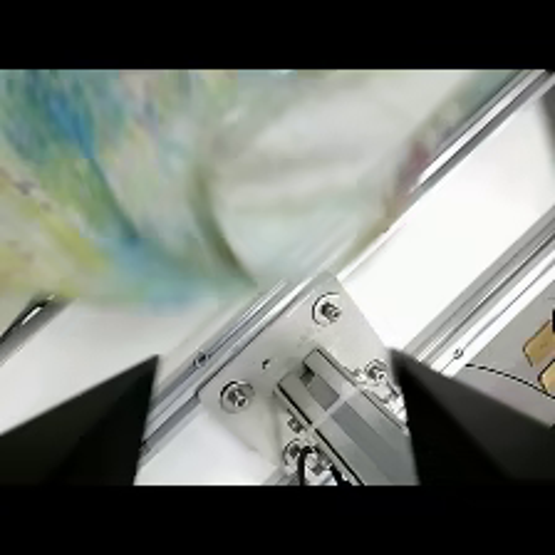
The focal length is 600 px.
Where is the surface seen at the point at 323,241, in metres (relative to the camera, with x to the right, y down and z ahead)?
(0.036, -0.026, 0.338)

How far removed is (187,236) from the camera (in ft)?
0.98

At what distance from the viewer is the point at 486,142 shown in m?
0.36

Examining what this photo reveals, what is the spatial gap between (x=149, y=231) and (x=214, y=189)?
0.124 feet

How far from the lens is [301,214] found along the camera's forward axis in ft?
1.06

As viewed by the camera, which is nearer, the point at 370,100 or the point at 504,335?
the point at 370,100

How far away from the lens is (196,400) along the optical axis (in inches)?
13.40

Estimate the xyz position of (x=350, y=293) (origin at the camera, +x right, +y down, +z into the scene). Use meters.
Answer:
(0.056, 0.004, 0.362)

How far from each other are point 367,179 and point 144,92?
0.14 meters

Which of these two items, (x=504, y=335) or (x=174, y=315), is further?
(x=504, y=335)

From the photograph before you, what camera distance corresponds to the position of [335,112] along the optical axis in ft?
1.00

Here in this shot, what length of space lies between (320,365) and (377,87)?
158 millimetres

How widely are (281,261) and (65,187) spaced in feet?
0.41

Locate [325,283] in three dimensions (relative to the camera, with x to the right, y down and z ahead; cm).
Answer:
(3.9, -0.2, 34.5)

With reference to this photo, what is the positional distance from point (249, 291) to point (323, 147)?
8.7 centimetres

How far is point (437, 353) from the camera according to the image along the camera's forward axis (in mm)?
418

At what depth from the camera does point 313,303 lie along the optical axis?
34.6 cm

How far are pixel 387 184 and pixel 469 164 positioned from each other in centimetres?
6.0

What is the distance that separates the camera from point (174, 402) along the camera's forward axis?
0.34 meters

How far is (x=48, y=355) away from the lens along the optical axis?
0.29 metres

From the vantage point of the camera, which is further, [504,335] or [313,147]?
[504,335]
